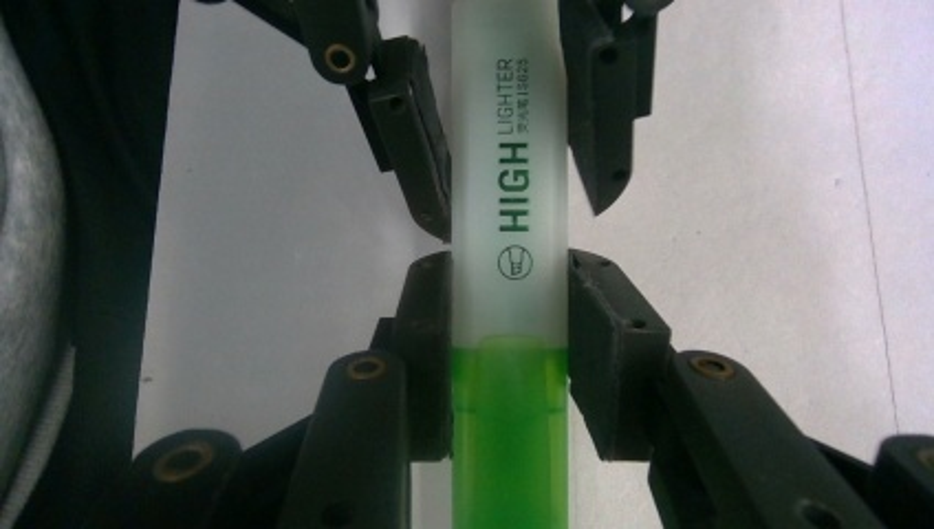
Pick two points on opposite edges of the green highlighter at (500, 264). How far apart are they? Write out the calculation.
Real span ≈ 1.9 cm
Opposite edges: (454, 264), (564, 264)
Span in pixels = 564 − 454 = 110 px
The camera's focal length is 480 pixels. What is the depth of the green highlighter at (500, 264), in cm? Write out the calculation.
Distance from the camera = focal length × real span / span in pixels = 480 × 1.9 / 110 = 8.3 cm
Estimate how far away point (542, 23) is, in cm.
8.2
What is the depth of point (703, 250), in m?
0.133
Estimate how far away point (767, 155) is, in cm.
13.8
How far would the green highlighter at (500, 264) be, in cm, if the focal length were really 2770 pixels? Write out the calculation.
Distance from the camera = focal length × real span / span in pixels = 2770 × 1.9 / 110 = 47.8 cm
